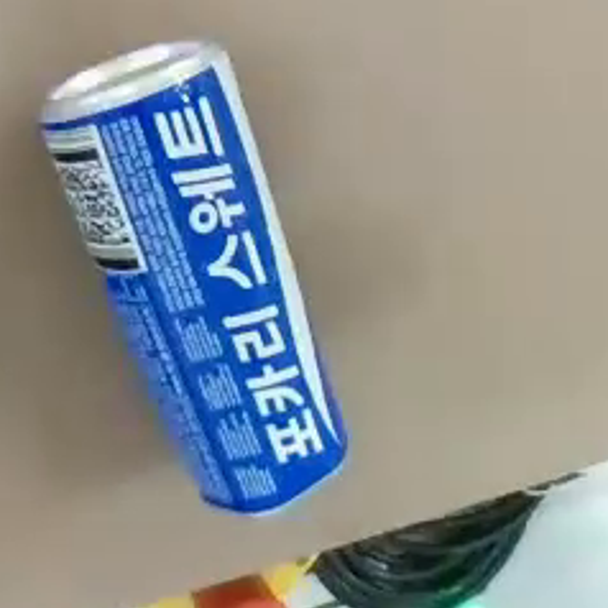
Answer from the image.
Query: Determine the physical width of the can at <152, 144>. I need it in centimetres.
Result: approximately 4.9 centimetres
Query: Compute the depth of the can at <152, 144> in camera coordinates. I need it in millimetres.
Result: approximately 213 millimetres
